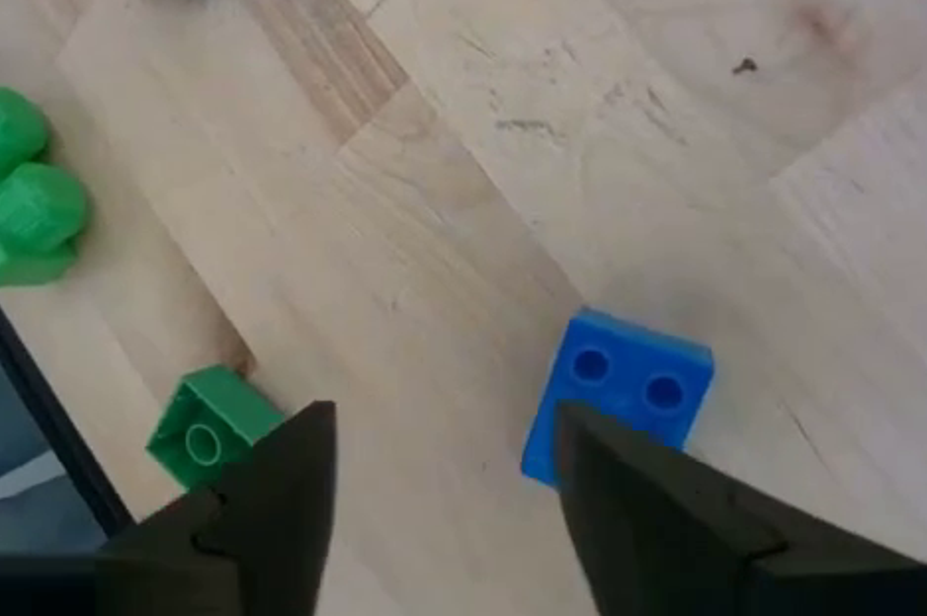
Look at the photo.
Along the direction of approach, how far does the blue brick near (627, 370) lie ahead of the tips?
a: 3.1 cm
b: 1.7 cm
a
How far laterally do the gripper fingers have to travel to be aligned with the blue brick near (627, 370)?
a: left: 4.3 cm
b: right: 4.3 cm
b
